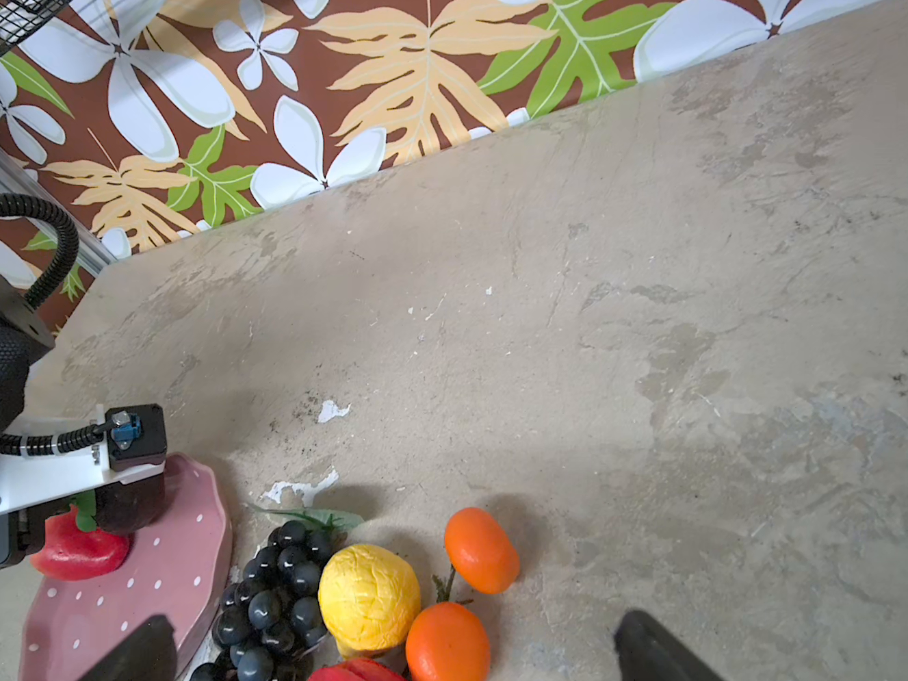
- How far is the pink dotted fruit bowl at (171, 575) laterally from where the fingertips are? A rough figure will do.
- 7 inches left
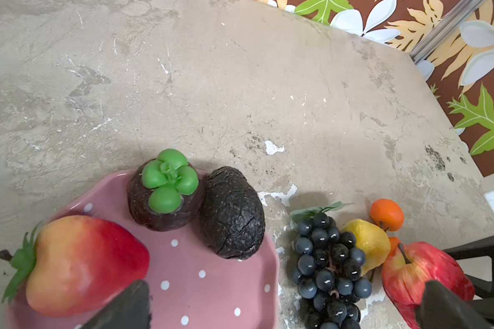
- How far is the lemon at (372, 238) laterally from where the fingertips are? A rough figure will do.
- 4 inches right
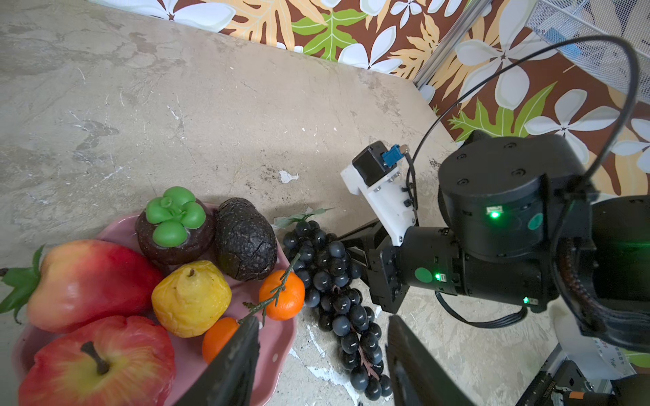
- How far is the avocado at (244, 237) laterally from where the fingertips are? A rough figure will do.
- 3 inches left
